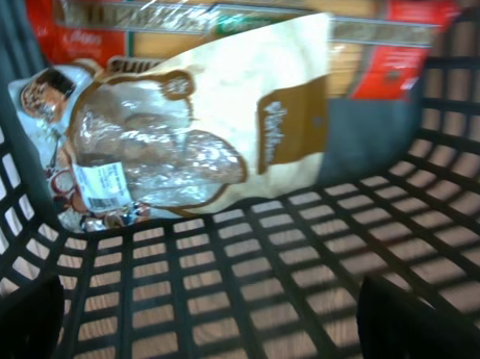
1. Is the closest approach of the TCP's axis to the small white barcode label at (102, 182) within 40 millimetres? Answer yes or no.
No.
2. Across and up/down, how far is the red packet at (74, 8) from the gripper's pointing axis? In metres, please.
Left by 0.083 metres and up by 0.072 metres.
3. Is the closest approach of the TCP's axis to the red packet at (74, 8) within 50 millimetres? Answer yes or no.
No.
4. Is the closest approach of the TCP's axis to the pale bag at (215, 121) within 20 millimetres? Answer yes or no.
Yes.
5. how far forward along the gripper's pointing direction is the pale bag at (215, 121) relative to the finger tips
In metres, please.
0.173 metres.
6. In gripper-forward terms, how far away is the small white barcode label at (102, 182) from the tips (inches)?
6.3 inches.
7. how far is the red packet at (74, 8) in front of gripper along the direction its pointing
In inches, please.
6.5 inches.
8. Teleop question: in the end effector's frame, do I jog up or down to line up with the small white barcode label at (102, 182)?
Down.
